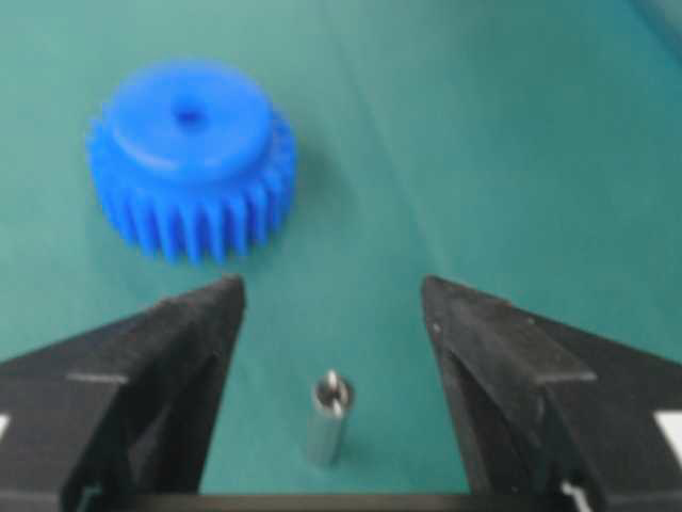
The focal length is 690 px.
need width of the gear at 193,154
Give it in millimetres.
77 mm.
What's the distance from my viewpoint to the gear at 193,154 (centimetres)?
24.7 cm.
